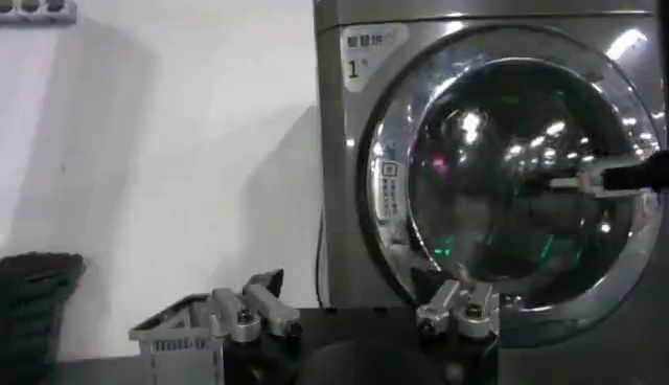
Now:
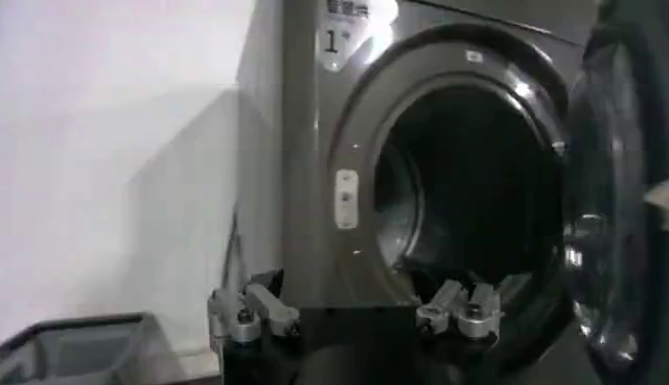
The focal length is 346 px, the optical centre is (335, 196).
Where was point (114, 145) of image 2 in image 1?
[230, 162]
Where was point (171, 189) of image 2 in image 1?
[273, 192]
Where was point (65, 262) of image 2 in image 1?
[204, 251]
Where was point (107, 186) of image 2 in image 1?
[227, 193]
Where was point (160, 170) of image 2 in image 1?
[264, 177]
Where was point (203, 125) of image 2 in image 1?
[293, 137]
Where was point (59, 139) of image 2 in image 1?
[195, 161]
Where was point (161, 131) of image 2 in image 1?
[262, 146]
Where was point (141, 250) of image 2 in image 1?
[254, 242]
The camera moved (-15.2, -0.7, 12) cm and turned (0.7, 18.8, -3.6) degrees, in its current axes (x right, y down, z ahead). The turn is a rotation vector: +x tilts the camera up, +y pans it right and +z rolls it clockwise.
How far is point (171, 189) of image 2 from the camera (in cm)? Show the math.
In image 1: (273, 192)
Lens distortion: small
Corrected for the turn = (273, 192) rotated by (-0.7, -18.8, 3.6) degrees = (144, 188)
Disparity in x = 144 - 171 = -27 px
Pixels from centre = 144 - 335 = -191 px
Depth = (focal length * move right - pixels from centre * move ahead) / disparity = (346 * (-15.2) - (-191) * 12) / (-27) = (-5259.2 - (-2292)) / (-27) = -2967.2 / (-27) = 109.9 cm
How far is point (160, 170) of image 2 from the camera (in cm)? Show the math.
In image 1: (264, 177)
Lens distortion: small
Corrected for the turn = (264, 177) rotated by (-0.7, -18.8, 3.6) degrees = (134, 170)
Disparity in x = 134 - 160 = -26 px
Pixels from centre = 134 - 335 = -201 px
Depth = (focal length * move right - pixels from centre * move ahead) / disparity = (346 * (-15.2) - (-201) * 12) / (-26) = (-5259.2 - (-2412)) / (-26) = -2847.2 / (-26) = 109.5 cm
